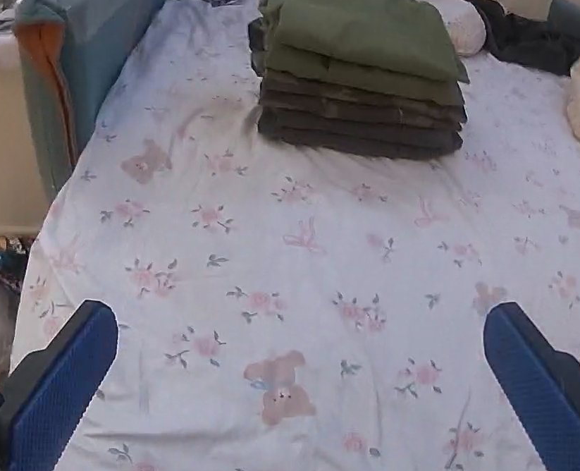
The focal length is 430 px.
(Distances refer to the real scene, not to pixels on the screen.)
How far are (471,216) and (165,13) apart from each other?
36.84 inches

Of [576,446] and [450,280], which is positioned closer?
[576,446]

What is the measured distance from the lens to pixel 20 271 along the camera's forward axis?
734 millimetres

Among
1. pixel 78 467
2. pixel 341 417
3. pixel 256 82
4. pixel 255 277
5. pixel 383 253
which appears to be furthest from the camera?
pixel 256 82

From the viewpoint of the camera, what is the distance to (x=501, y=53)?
1.134 metres

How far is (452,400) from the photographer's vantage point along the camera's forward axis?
1.093 feet

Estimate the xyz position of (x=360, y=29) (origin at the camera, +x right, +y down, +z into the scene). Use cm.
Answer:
(8.9, -25.7, 49.8)

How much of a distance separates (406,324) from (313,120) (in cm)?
29.0

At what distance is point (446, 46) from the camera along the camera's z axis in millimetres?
531

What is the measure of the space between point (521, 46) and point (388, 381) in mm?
1201

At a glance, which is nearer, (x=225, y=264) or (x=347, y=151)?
(x=225, y=264)

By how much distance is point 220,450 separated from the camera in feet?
0.914

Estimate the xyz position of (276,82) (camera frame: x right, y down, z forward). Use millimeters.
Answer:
(-17, -186, 505)

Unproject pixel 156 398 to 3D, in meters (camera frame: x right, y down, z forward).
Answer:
(-0.100, 0.125, 0.300)

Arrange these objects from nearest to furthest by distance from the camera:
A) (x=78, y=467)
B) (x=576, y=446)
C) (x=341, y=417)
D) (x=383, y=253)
1. (x=576, y=446)
2. (x=78, y=467)
3. (x=341, y=417)
4. (x=383, y=253)

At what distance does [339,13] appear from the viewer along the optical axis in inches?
19.88

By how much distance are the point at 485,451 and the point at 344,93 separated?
434 millimetres

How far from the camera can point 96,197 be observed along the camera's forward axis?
45.2cm

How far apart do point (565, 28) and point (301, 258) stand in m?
1.419

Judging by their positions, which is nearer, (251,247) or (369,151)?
(251,247)

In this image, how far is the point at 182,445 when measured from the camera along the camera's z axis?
0.907 ft

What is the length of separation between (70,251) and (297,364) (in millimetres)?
242

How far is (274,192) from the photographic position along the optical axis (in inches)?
20.36
